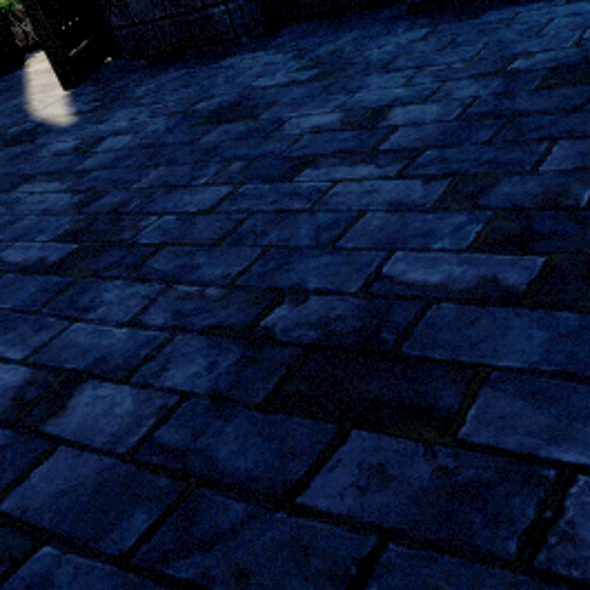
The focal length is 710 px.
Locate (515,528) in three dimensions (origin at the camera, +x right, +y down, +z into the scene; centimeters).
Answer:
(29, 31, 89)

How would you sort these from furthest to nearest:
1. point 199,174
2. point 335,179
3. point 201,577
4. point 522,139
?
point 199,174
point 335,179
point 522,139
point 201,577

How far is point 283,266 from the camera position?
5.81 feet

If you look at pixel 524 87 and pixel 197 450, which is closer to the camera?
pixel 197 450

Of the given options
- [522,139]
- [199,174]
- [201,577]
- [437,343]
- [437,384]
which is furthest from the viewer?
[199,174]

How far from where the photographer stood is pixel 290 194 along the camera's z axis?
7.09 ft

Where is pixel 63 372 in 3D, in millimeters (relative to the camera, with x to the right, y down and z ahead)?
(-529, 190, 1648)

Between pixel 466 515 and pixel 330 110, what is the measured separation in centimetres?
206

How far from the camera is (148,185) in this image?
2.66 m

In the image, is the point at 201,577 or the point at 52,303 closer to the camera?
the point at 201,577

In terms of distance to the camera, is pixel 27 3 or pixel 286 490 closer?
pixel 286 490

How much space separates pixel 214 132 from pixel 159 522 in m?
2.12

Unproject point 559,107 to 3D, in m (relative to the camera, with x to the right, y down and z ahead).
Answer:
(0.75, -0.51, 2.09)

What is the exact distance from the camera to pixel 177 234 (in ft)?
7.11

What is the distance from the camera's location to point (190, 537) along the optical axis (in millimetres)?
1061

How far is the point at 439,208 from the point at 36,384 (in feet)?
3.41

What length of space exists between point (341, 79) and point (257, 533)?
7.88 feet

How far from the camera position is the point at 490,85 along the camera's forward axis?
96.1 inches

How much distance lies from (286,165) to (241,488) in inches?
57.2

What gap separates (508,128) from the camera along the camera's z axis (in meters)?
2.08

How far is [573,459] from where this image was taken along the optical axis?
96 cm

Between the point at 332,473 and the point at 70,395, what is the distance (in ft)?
2.36

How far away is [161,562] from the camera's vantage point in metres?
1.03
